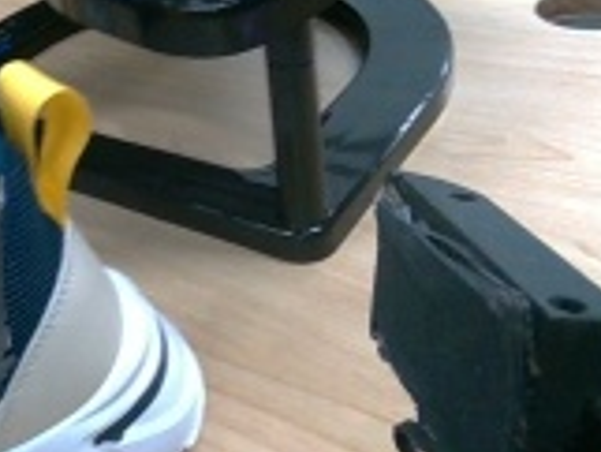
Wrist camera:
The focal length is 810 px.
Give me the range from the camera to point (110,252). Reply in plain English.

Point (110,252) lies at roughly 30.9 centimetres from the camera.

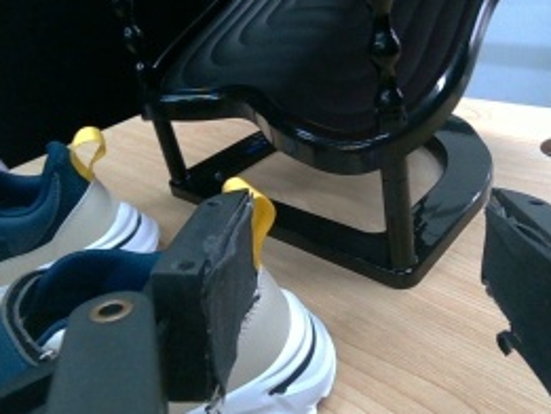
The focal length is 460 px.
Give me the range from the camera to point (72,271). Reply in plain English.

Point (72,271) lies at roughly 21.6 centimetres from the camera.

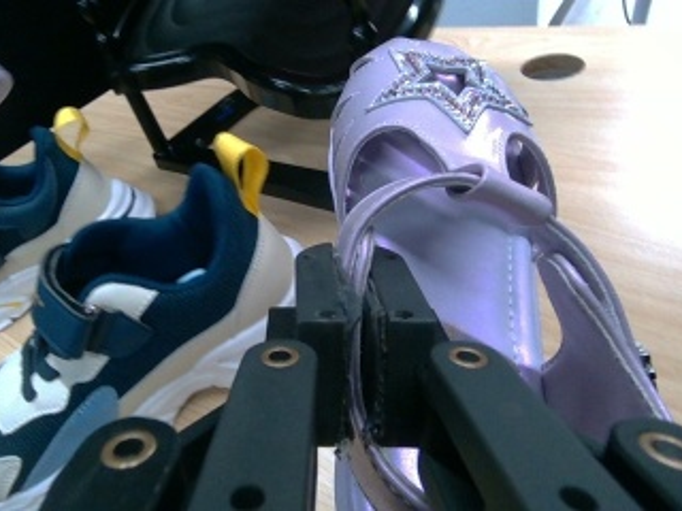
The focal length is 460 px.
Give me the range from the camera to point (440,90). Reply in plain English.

Point (440,90) lies at roughly 12.7 centimetres from the camera.

